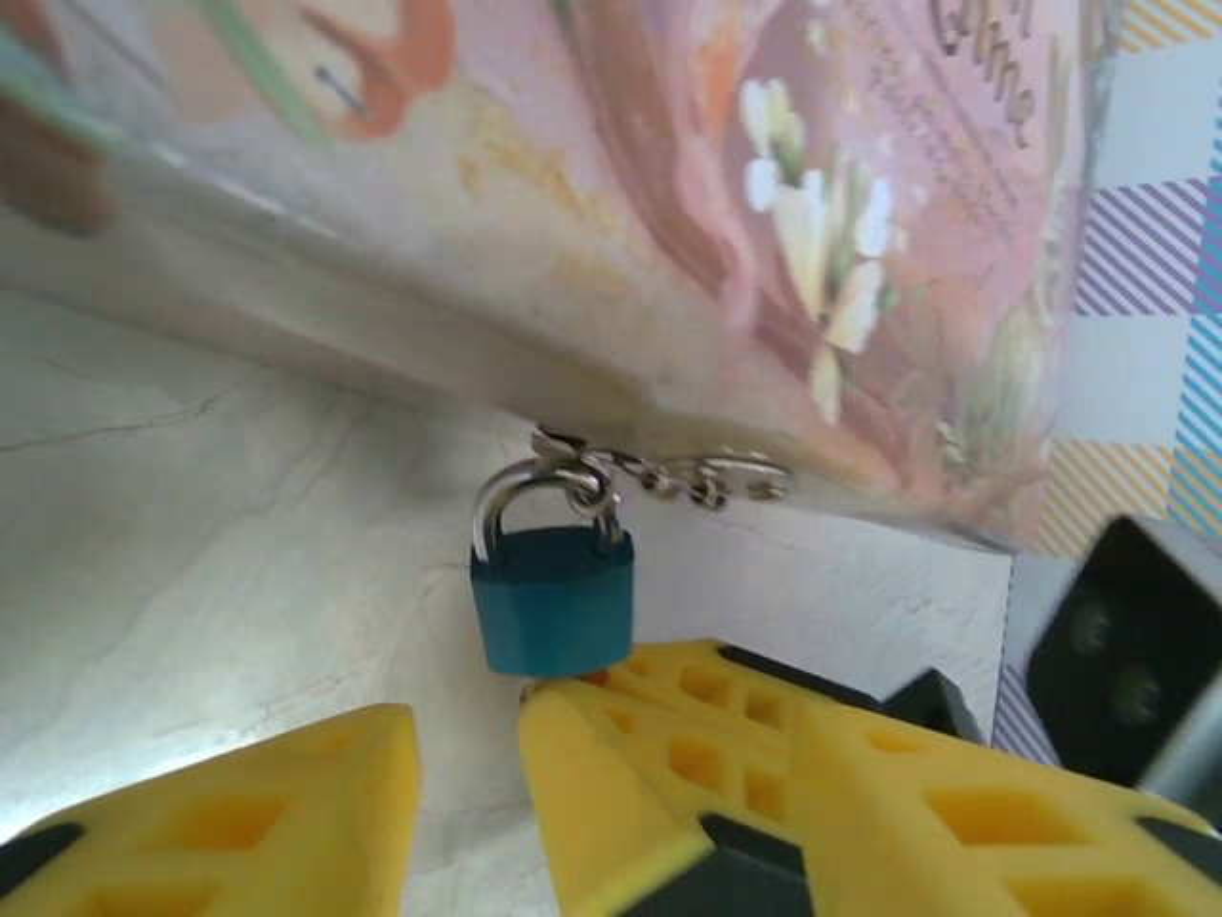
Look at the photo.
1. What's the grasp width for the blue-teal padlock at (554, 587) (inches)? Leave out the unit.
1.0
